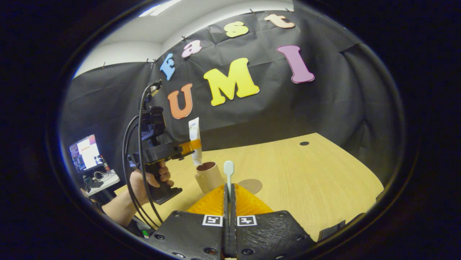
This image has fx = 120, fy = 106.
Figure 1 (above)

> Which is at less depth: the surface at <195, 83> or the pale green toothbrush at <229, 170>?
the pale green toothbrush at <229, 170>
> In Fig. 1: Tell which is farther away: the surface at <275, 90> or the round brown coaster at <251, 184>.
the surface at <275, 90>
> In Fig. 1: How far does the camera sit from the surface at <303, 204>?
6.9 in
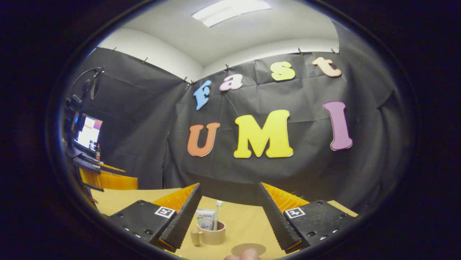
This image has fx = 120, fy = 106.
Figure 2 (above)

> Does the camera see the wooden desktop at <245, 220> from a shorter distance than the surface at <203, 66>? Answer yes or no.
yes
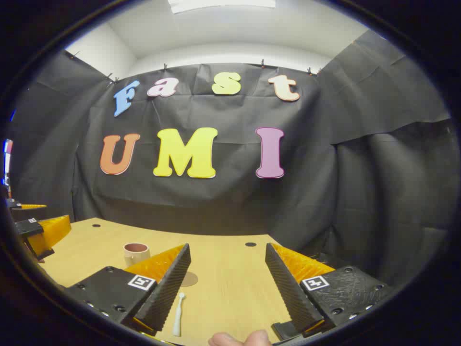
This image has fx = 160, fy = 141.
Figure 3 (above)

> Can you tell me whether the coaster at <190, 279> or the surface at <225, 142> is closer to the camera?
the coaster at <190, 279>
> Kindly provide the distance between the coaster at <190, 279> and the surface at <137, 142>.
34.4 in
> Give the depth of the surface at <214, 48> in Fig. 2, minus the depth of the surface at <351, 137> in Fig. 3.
36.5 in
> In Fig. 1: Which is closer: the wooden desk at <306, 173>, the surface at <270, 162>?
the wooden desk at <306, 173>
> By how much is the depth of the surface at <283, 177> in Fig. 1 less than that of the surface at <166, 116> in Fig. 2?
32.7 in
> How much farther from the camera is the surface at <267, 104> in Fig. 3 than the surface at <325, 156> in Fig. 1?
20.7 in
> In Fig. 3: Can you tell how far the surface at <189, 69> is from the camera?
35.6 in
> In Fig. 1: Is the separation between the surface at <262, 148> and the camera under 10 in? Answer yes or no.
no
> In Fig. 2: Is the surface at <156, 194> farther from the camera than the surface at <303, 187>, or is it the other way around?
the surface at <156, 194>
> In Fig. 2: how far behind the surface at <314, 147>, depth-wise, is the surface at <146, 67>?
17.4 in
